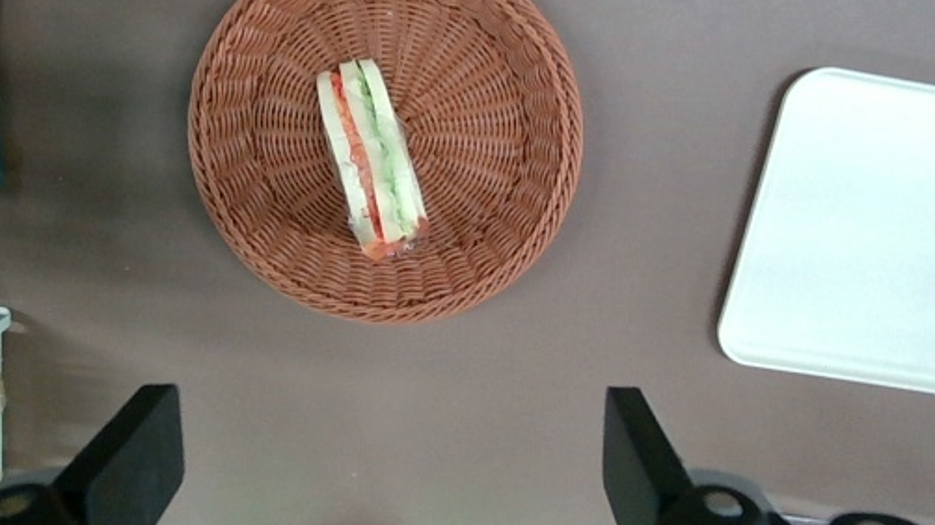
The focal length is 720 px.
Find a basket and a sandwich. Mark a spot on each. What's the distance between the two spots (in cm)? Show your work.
Basket: at (477, 71), depth ~ 56.7 cm
Sandwich: at (386, 213), depth ~ 48.6 cm
Gap in the image plane ~ 12.4 cm
Depth gap = 56.7 - 48.6 = 8.1 cm
Straight-line distance = sqrt(gap in the image plane**2 + depth gap**2) = sqrt(12.4**2 + 8.1**2) = 14.8 cm
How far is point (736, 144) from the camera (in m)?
0.59
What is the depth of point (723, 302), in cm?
62.7
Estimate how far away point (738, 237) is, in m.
0.61
